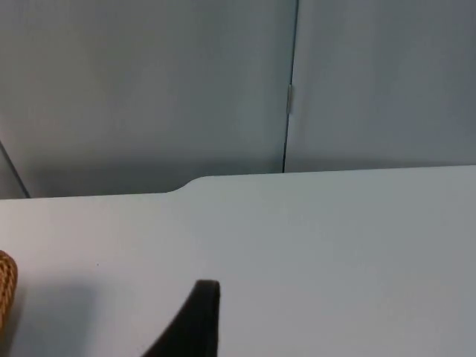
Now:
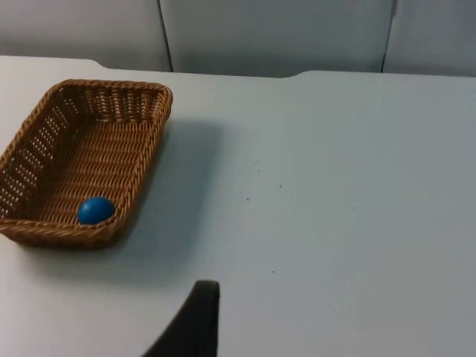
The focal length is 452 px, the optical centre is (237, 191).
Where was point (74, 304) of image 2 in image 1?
out of view
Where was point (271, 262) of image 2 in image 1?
out of view
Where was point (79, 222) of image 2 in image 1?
out of view
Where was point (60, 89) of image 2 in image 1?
out of view
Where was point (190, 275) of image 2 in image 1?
out of view
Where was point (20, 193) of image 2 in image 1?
out of view
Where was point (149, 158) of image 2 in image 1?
out of view
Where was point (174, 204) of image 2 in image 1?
out of view
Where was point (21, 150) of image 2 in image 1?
out of view
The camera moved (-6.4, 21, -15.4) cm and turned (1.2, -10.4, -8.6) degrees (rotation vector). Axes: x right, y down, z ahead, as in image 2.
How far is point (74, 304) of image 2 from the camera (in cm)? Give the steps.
Match in image 1: out of view, so can't triangulate
Depth ≈ 49.9 cm
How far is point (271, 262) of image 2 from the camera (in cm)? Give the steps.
Match in image 1: out of view, so can't triangulate
Depth ≈ 52.3 cm
